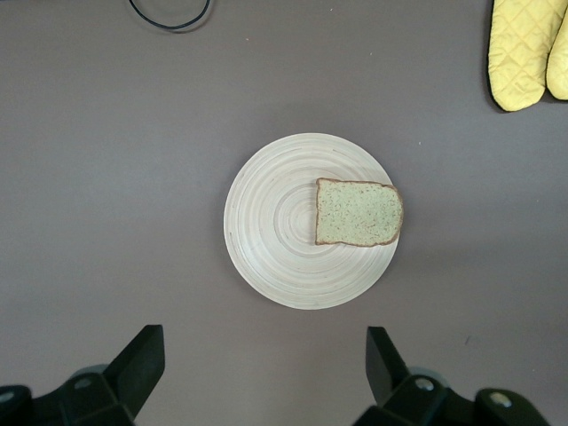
<question>What's the as-the-crow-flies distance from the point at x=253, y=201 to the plate at pixel x=275, y=240? (in millimetres) A rough figure will do.</question>
<answer>79</answer>
<question>In three-dimensional space, how far apart are the point at x=469, y=234 and the point at x=454, y=379? (in millimetres) A rough figure will do.</question>
<answer>277</answer>
<question>What's the distance to the plate at pixel x=275, y=240 from the camera position? (in millimetres) A rough figure will do.</question>
<answer>614</answer>
<question>Please determine how far apart the point at x=385, y=136 and the point at x=133, y=145 are. (in millimetres) A rough figure will do.</question>
<answer>452</answer>
<question>Please report the distance between the lens and the point at x=454, y=379. (in millimetres) A rough figure will do.</question>
<answer>648</answer>
<question>i need the depth for the point at x=385, y=136
(in millimetres) A rough figure will do.</question>
<answer>615</answer>
<question>How far off is the point at x=103, y=90 from the point at x=500, y=219? (in millimetres) A rough figure will do.</question>
<answer>751</answer>
